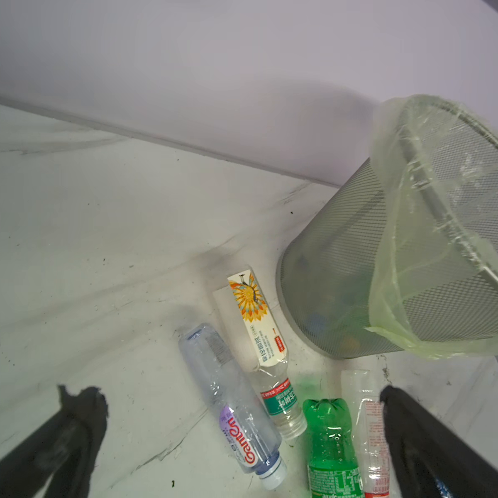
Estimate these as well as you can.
Shift the hand to face the green bottle at column 335, row 481: how much over and up or down in mm? No need to be exact. Just the number. Positive means right and up.
(+100, -283)
find the forward offset of the green bottle at column 335, row 481 from the fingertips along the gripper's pointing direction
In mm, please. No need to be exact. Just the number.
108
